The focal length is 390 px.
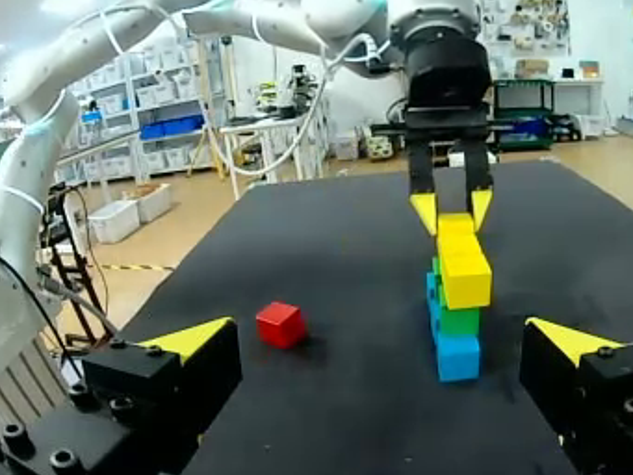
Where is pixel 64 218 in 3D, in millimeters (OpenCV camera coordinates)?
(-1035, -39, 1354)

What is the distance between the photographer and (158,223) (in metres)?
3.139

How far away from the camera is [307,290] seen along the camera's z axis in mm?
440

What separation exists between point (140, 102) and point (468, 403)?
16.759ft

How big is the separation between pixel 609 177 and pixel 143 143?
199.55 inches

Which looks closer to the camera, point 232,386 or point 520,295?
point 232,386

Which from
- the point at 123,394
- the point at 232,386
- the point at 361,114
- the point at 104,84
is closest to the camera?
the point at 123,394

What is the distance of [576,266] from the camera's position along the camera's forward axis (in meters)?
0.372

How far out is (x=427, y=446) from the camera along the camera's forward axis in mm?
227

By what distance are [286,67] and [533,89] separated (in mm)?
2853

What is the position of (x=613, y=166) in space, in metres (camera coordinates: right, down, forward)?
(2.601, -0.573, 2.701)

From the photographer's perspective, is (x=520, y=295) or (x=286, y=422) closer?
(x=286, y=422)

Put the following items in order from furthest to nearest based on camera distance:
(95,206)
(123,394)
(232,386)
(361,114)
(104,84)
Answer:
(104,84) → (361,114) → (95,206) → (232,386) → (123,394)

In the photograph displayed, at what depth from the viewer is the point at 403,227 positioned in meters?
0.558

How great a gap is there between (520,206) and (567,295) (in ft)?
0.839

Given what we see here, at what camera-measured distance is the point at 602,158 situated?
2.937 meters

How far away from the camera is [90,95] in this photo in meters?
4.569

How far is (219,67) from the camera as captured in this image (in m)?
4.232

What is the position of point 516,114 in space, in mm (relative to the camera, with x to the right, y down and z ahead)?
(2136, -1314, 3673)

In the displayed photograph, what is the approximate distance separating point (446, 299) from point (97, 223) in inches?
122.61

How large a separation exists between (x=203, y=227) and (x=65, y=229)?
5.065 feet

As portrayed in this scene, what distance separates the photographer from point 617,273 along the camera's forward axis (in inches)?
13.21
